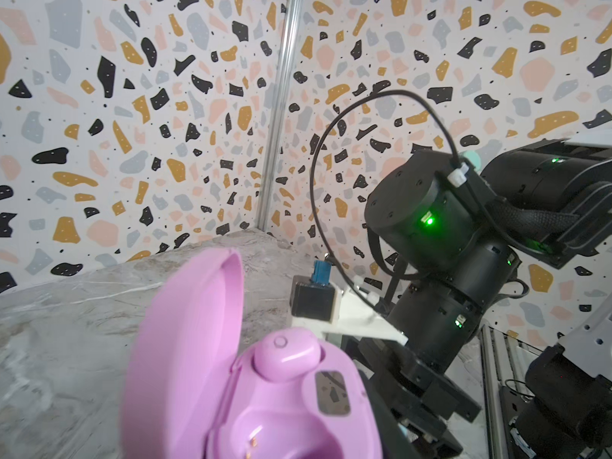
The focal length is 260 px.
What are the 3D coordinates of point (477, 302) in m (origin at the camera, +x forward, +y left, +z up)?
(0.198, -0.129, -0.052)

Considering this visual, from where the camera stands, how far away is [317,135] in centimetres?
81.6

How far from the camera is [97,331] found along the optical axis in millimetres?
372

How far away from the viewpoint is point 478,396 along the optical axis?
17.60 inches

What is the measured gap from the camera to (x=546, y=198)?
19.0 centimetres

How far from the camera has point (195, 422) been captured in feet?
0.20

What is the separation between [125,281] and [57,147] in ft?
0.80

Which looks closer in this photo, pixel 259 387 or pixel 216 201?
pixel 259 387

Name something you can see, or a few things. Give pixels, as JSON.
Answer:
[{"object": "case", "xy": [209, 357]}]

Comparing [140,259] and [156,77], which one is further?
[140,259]

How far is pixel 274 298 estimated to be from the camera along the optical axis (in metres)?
0.56

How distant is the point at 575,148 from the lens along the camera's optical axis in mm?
217

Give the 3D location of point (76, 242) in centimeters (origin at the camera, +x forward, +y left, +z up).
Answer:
(48.3, 45.5, -2.4)

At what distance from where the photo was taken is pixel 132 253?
0.59m

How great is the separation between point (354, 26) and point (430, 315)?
76.5 centimetres

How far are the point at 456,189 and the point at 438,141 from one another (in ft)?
1.89

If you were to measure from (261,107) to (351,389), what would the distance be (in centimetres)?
83.4

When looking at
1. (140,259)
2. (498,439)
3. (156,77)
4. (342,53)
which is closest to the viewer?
(498,439)
